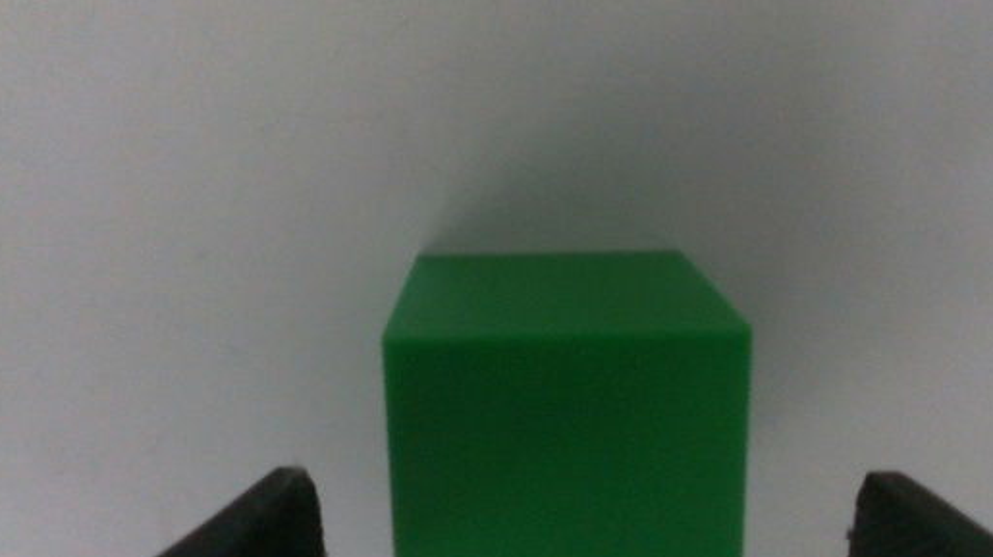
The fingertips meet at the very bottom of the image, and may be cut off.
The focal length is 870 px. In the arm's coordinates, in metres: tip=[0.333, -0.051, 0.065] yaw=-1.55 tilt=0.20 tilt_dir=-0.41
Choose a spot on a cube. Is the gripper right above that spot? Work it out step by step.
Cube: pixel (565, 444)
Going straight down, the gripper lands at: (583, 540)
Error right in the image ≈ -0.003 m
Error up in the image ≈ 0.015 m
Image right, in the arm's axes = (cos(yaw), sin(yaw)) = (cos(-1.55), sin(-1.55)) = (0.021, -1.000)
Image up, in the arm's axes = (-sin(yaw), cos(yaw)) = (1.000, 0.021)
Move = error right · image right + error up · image up = -0.003 · (0.021, -1.000) + 0.015 · (1.000, 0.021) = (0.015, 0.003) m
Target = tip + move = (0.333, -0.051) + (0.015, 0.003) = (0.348, -0.048) m
Length of the move = √(0.015² + 0.003²) = 0.015 m
Lined up (within 0.02 m)? 0.015 < 0.02, so yes
